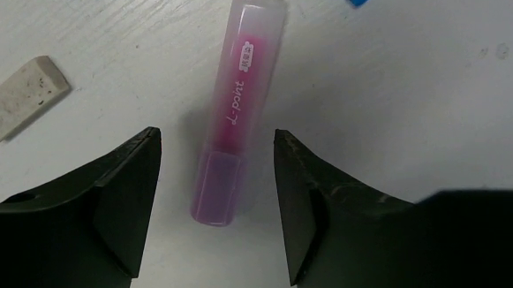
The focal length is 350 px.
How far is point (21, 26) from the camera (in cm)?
16.9
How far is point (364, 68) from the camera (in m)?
0.162
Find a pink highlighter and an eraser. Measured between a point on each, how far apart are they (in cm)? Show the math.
Pink highlighter: at (239, 102), depth ≈ 16.3 cm
Eraser: at (17, 100), depth ≈ 17.2 cm
Offset across the image ≈ 11.1 cm
Depth offset = 17.2 - 16.3 = 0.9 cm
Straight-line distance = sqrt(offset across the image^2 + depth offset^2) = sqrt(11.1^2 + 0.9^2) = 11.1 cm
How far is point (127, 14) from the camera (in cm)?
16.4
